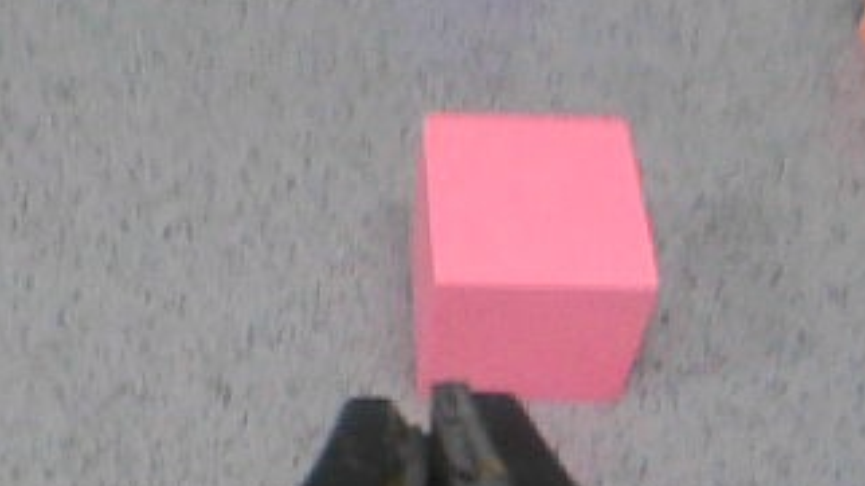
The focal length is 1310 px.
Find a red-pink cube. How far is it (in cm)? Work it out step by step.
Location: (533, 245)
Endpoints: (534, 116), (534, 398)
Span in the image = 398 - 116 = 282 px
Actual span ≈ 8.3 cm
Distance from the camera = focal length * actual span / span in the image = 1310 * 8.3 / 282 = 38.6 cm
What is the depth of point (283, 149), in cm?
44.8
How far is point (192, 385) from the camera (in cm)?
38.5
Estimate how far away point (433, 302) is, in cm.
35.0
